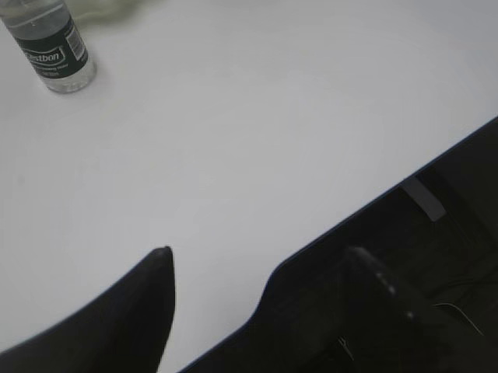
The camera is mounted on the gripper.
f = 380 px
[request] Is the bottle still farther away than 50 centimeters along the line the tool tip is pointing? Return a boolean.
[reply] False
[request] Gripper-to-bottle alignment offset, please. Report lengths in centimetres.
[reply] 19.9 centimeters left; 7.1 centimeters up.
